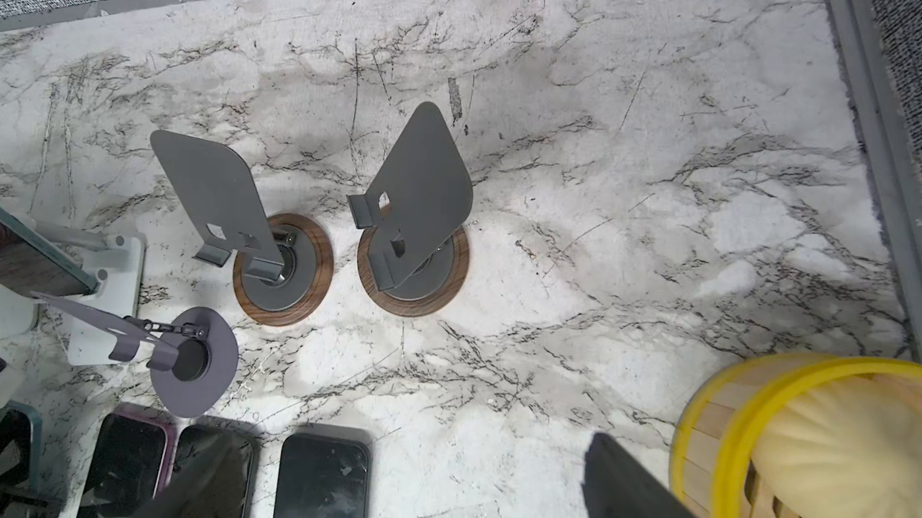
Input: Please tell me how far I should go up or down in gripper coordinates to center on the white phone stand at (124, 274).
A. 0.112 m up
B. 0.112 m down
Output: B
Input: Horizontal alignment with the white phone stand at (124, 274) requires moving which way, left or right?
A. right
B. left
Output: B
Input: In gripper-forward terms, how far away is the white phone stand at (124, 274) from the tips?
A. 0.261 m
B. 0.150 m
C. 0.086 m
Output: A
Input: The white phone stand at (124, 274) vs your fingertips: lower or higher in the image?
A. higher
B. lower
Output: A
